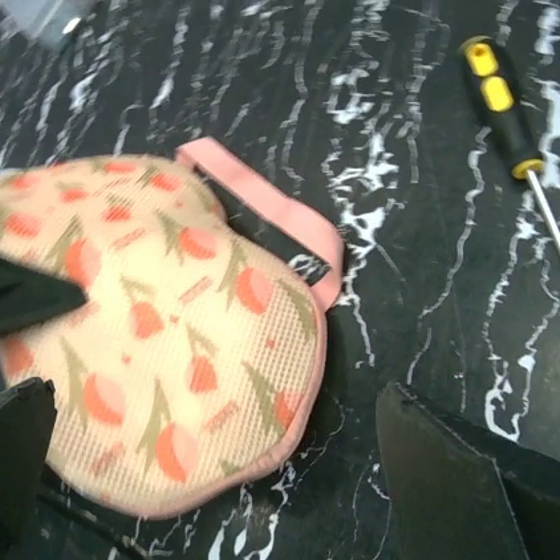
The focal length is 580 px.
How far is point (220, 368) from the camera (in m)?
0.32
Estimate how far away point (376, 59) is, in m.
0.38
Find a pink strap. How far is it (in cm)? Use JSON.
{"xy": [203, 153], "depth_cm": 43.4}
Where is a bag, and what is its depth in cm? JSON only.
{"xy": [183, 361], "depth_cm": 32.0}
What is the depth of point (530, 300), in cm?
28.6
